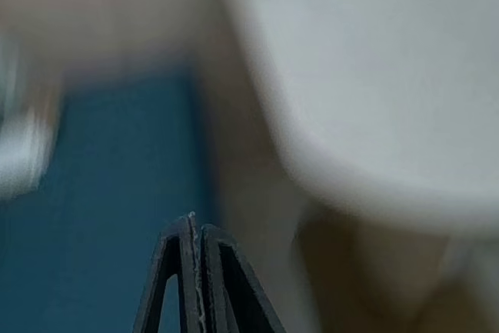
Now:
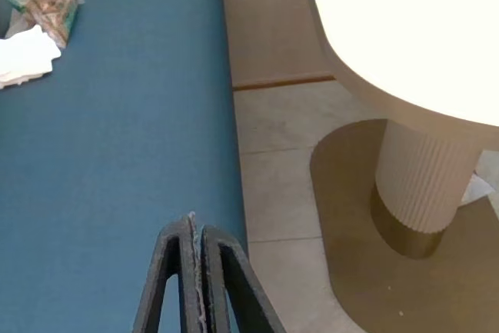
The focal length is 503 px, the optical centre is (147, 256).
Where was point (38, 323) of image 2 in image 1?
out of view
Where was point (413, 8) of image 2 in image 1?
[360, 117]
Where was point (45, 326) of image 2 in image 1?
out of view
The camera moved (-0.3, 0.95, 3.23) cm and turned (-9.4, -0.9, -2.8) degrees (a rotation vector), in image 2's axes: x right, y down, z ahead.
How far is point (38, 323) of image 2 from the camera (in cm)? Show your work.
In image 1: out of view, so can't triangulate
Estimated depth ≈ 66.8 cm
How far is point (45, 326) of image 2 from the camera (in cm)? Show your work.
In image 1: out of view, so can't triangulate
Estimated depth ≈ 66.3 cm
